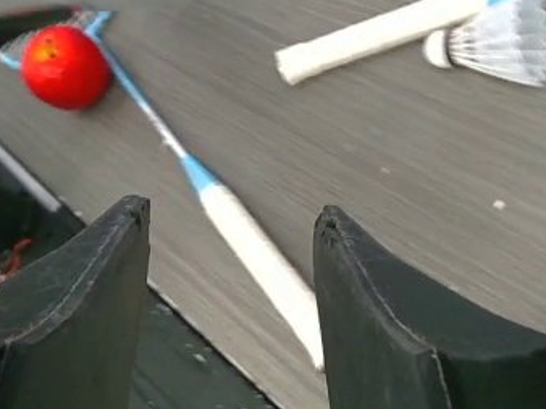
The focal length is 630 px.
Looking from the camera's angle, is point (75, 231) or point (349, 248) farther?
point (75, 231)

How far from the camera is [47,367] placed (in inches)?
2.86

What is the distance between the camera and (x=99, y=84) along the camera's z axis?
57.1cm

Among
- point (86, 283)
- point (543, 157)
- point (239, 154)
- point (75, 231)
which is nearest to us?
point (86, 283)

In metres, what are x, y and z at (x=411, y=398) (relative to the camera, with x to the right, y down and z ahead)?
(0.014, 0.020, 0.069)

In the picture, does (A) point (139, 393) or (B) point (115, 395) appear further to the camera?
(A) point (139, 393)

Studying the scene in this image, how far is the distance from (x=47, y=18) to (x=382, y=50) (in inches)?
10.55

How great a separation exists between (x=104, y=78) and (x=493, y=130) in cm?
34.4

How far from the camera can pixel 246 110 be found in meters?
0.519

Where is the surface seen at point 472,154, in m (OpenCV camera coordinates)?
(0.134, -0.034, 0.430)

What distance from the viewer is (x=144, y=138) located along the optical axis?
1.827ft

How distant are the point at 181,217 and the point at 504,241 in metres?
0.244

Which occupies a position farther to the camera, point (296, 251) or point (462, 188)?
point (296, 251)

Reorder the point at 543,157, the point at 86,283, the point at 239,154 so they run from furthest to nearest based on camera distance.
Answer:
the point at 239,154
the point at 543,157
the point at 86,283

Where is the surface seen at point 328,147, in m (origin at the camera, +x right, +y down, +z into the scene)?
(0.041, -0.043, 0.477)

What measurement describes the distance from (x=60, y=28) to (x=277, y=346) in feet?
1.111

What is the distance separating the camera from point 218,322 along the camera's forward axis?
0.471 m

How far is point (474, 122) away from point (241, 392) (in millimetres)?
244

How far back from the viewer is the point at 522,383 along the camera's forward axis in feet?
0.156

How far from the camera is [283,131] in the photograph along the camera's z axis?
0.498 metres

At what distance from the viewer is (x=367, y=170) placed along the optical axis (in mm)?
458

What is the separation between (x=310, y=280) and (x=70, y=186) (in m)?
0.257

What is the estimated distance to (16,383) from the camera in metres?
0.063
